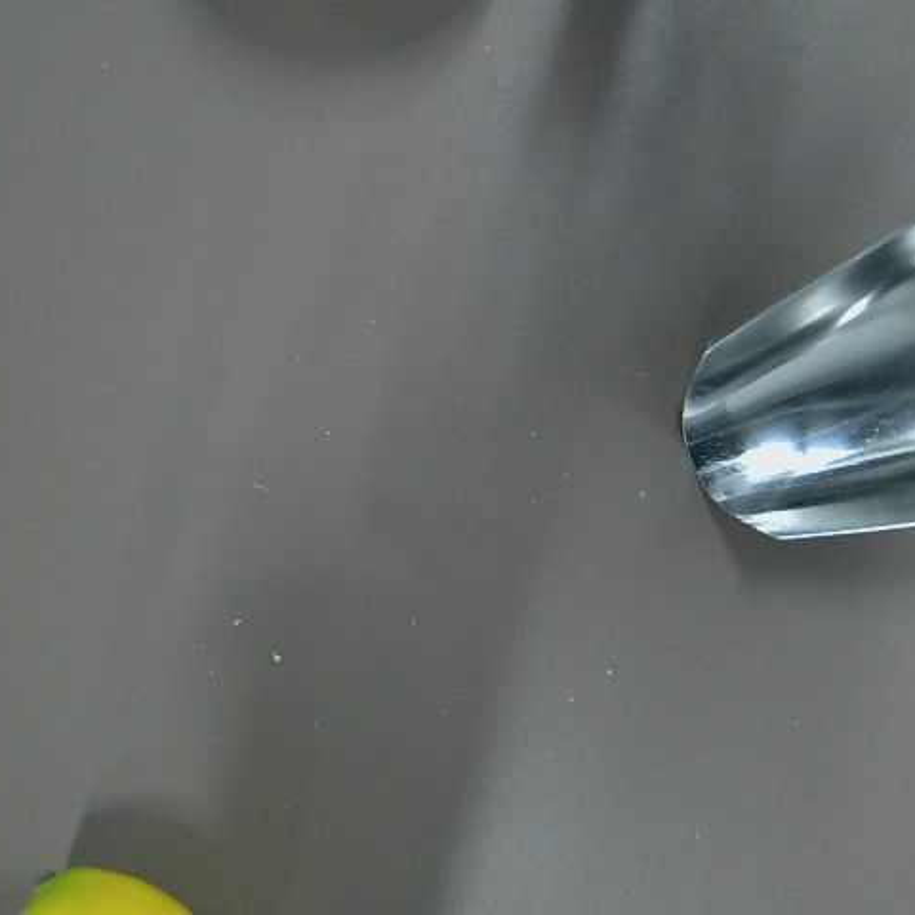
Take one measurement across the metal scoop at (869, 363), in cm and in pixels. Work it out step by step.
True size ≈ 9.0 cm
Opposite edges: (858, 257), (887, 528)
Size in pixels = sqrt((887 - 858)^2 + (528 - 257)^2) = 273 px
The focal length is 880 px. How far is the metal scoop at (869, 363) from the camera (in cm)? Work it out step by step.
Depth = focal length * true size / size in pixels = 880 * 9.0 / 273 = 29.0 cm
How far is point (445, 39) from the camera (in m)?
0.34
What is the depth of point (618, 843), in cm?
30.9
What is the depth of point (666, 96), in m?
0.33
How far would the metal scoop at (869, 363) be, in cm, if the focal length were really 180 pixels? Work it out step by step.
Depth = focal length * true size / size in pixels = 180 * 9.0 / 273 = 5.9 cm
